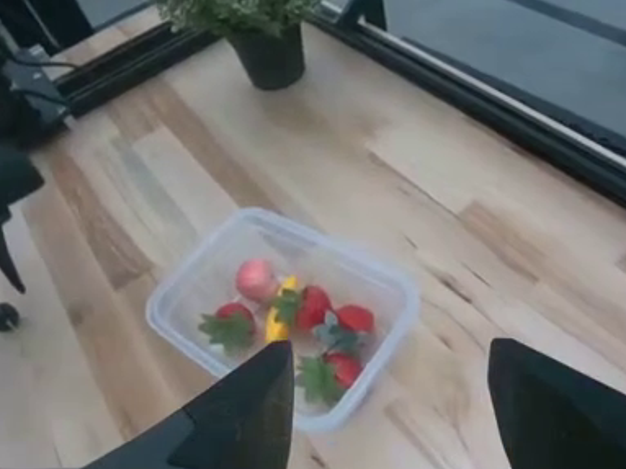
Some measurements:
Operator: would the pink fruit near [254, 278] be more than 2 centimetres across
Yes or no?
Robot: Yes
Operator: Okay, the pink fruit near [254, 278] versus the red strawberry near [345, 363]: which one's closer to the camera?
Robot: red strawberry
